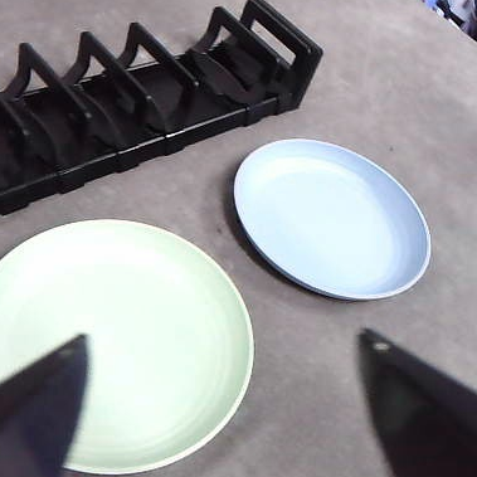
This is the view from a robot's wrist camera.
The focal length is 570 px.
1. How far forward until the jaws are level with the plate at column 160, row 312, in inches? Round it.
Estimated 12 in.
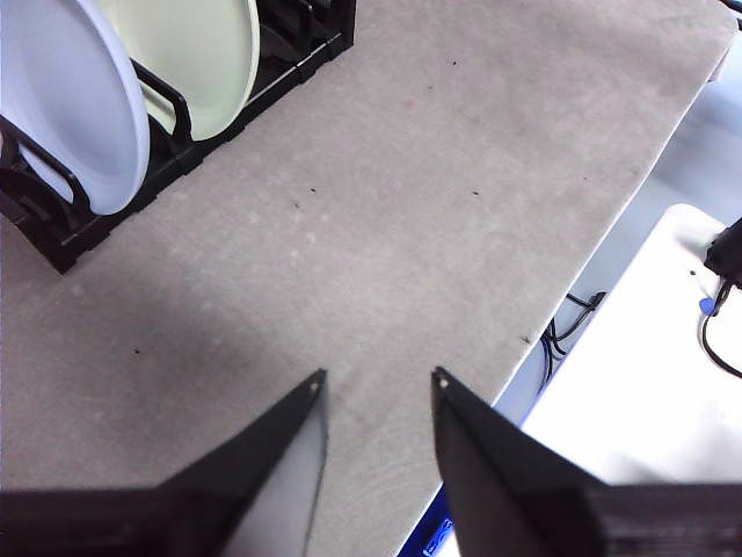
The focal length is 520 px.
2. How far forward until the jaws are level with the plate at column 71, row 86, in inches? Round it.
Estimated 14 in.
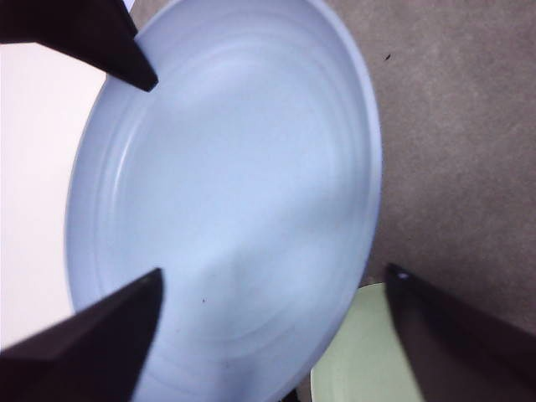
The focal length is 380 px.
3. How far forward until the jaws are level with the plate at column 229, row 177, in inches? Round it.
Estimated 3 in.
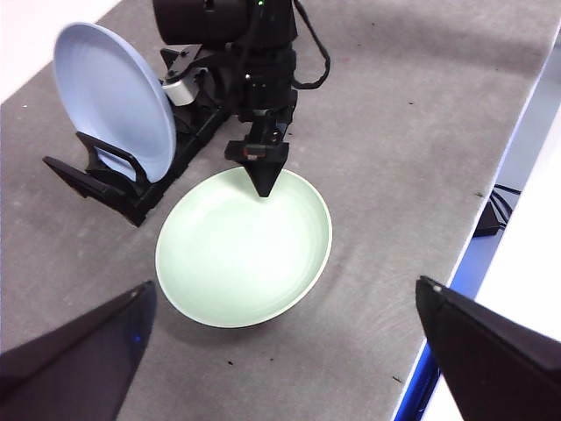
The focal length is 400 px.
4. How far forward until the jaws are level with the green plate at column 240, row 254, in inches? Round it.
Estimated 12 in.
